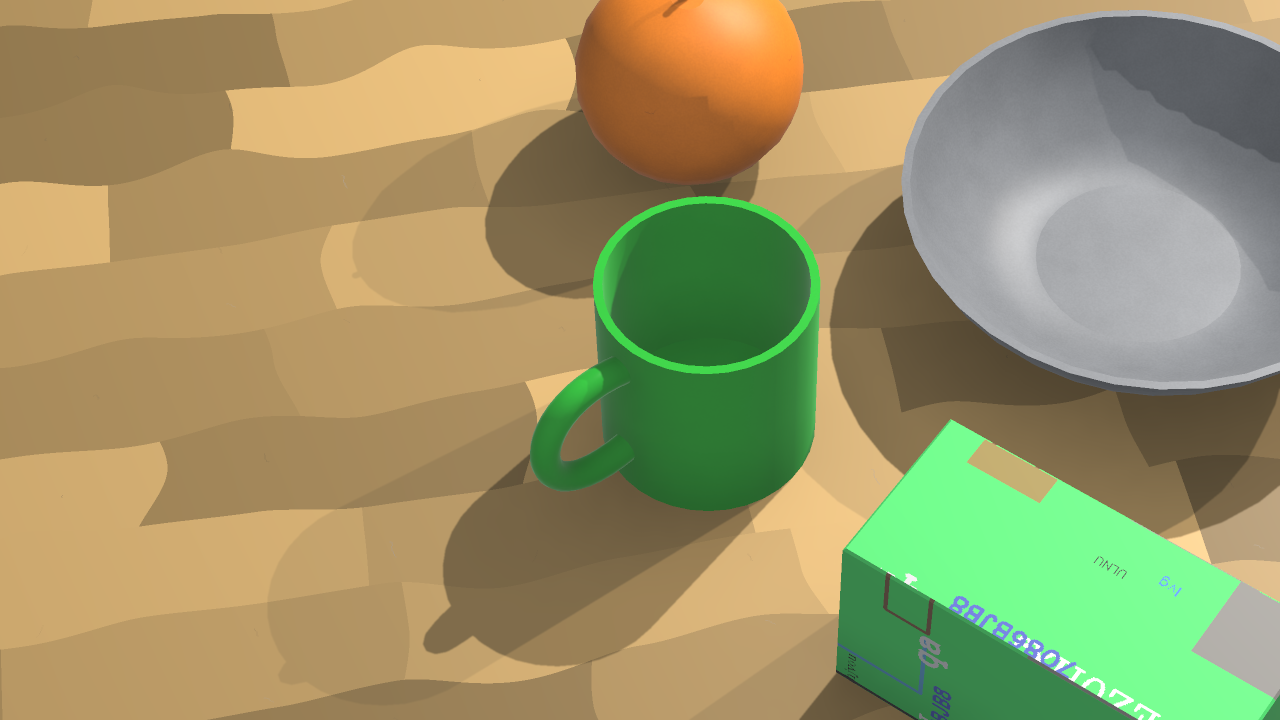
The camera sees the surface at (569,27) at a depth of 107 cm.
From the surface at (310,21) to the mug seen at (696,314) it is 22 cm.
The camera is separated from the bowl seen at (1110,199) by 101 cm.
